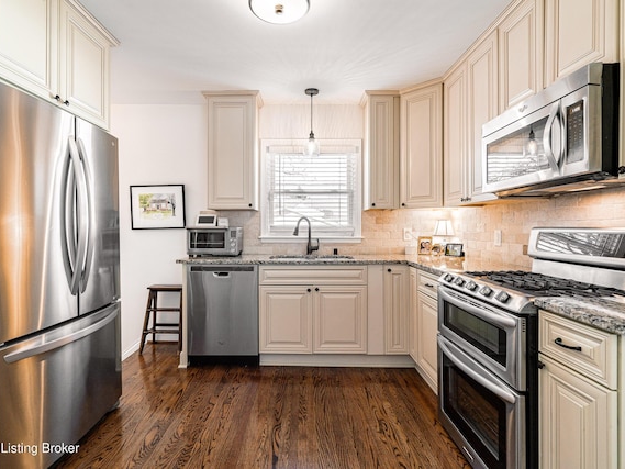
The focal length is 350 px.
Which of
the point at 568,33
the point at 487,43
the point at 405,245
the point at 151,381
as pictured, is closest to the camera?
the point at 568,33

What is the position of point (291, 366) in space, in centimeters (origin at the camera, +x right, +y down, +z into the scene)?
(-19, 118, 317)

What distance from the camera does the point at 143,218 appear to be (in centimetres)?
381

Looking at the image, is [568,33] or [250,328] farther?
[250,328]

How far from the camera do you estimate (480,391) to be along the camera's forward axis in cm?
170

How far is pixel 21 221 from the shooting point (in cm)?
152

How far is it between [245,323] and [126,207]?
1.91 meters

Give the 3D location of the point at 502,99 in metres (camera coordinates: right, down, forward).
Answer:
(1.17, -0.84, 2.21)

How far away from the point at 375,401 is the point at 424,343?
59cm

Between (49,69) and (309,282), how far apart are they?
2265mm

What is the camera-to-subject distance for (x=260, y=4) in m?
2.00

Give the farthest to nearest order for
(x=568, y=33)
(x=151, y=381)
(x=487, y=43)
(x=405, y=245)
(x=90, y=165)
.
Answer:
(x=405, y=245) > (x=151, y=381) > (x=487, y=43) > (x=90, y=165) > (x=568, y=33)

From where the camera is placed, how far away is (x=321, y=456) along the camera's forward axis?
190cm

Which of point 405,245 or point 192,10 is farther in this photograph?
point 405,245

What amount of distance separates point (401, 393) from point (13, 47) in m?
3.03

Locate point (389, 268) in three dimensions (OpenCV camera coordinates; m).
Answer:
(0.68, 0.30, 3.14)

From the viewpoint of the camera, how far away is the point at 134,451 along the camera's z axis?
6.31 ft

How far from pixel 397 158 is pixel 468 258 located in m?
1.13

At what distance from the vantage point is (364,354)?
10.3 ft

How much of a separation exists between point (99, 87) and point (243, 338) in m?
2.19

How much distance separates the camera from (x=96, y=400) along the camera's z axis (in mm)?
2064

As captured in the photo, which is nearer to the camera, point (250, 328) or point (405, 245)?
point (250, 328)

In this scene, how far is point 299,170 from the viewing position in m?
3.84
